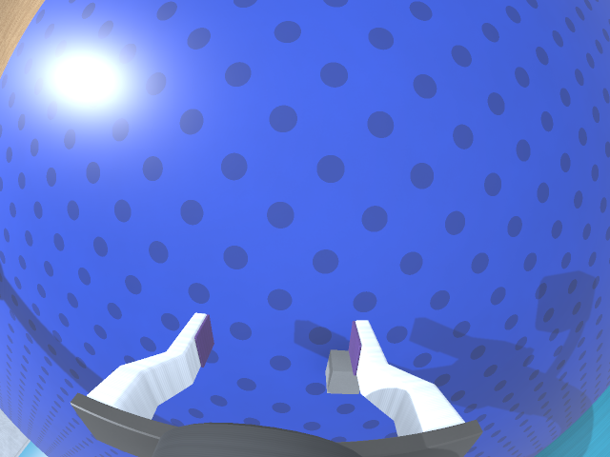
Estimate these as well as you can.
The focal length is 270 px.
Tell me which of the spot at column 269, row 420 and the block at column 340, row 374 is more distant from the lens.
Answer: spot at column 269, row 420
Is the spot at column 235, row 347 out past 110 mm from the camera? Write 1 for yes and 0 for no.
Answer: 1
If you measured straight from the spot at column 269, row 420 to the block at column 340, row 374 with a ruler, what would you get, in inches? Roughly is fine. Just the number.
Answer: 4
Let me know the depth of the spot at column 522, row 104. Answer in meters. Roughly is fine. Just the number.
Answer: 0.12
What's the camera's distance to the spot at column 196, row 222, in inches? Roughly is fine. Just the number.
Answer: 6
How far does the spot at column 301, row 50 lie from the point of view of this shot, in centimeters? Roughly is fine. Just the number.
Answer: 12
